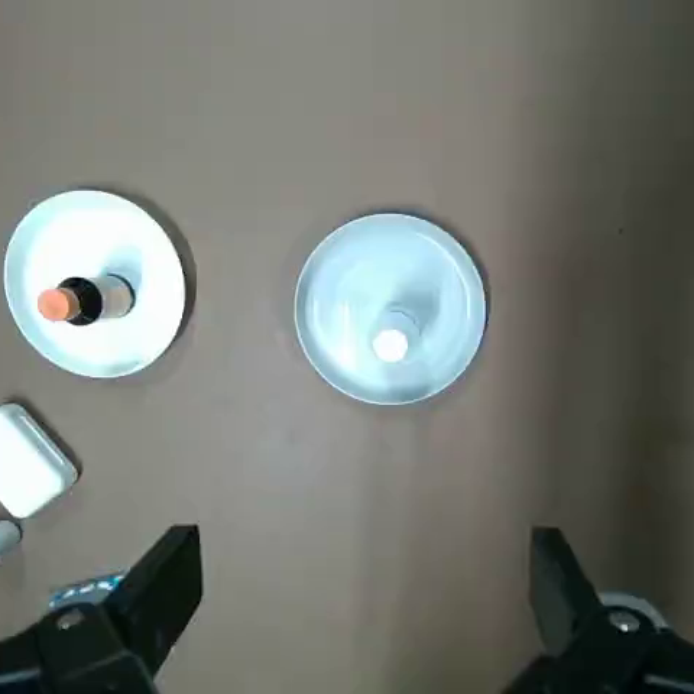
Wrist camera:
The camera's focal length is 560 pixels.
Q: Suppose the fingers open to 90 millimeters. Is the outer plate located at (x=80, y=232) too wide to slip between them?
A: yep
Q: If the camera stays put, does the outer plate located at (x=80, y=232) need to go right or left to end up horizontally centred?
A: right
